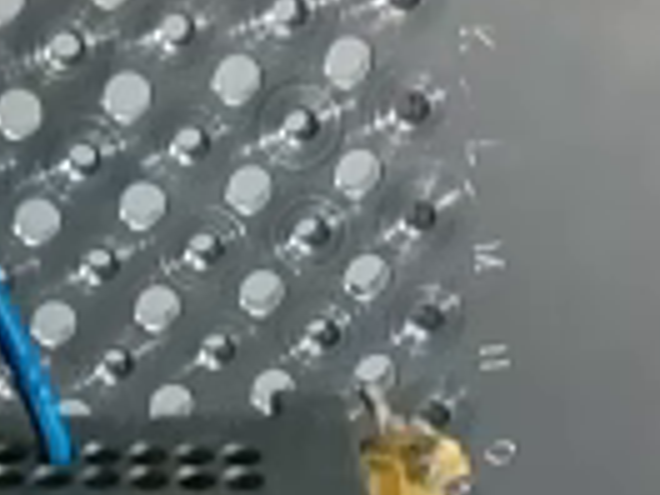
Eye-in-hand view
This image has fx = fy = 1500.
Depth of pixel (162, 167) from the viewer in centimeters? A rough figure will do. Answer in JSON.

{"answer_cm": 31}

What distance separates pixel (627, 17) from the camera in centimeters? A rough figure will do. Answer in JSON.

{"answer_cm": 31}

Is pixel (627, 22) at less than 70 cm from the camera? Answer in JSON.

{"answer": true}

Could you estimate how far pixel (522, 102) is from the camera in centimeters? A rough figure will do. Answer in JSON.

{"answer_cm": 31}

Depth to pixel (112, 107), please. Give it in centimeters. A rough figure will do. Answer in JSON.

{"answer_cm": 30}

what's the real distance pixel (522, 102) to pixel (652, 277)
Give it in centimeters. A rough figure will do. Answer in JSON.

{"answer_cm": 5}

